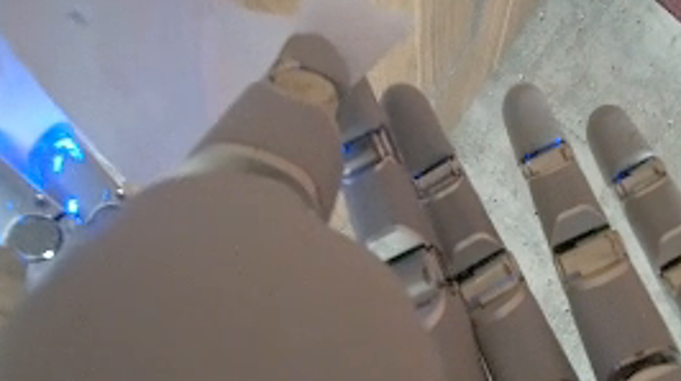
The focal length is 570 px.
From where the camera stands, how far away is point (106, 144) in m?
0.200

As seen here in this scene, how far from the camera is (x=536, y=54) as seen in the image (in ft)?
2.719

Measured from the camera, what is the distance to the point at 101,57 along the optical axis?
0.181m

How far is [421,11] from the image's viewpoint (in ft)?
1.266

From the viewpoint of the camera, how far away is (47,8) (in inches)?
6.31

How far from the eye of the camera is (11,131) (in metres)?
0.170

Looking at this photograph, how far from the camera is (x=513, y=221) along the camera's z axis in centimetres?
78.3
